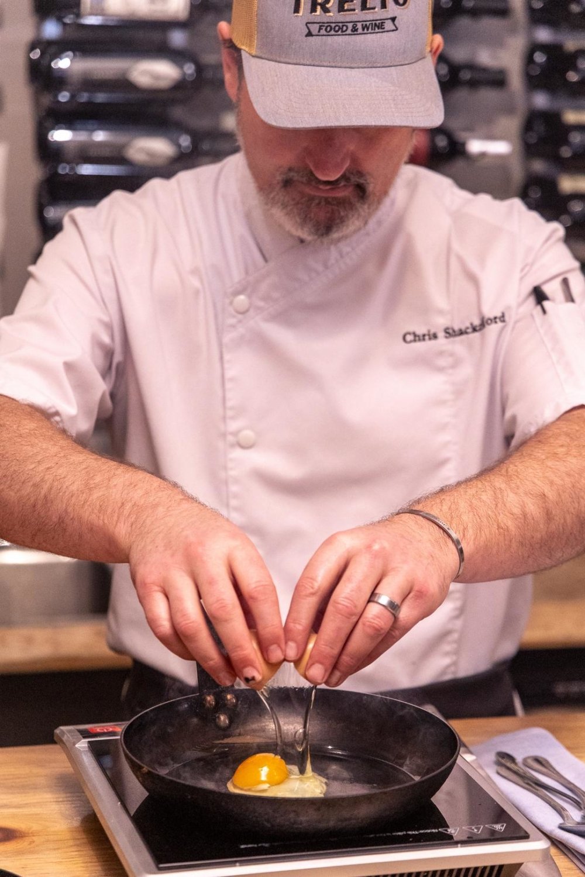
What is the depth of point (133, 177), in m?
2.324
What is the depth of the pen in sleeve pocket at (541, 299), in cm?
167.9
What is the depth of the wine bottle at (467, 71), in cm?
247.3
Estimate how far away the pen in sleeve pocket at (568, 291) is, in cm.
168.6
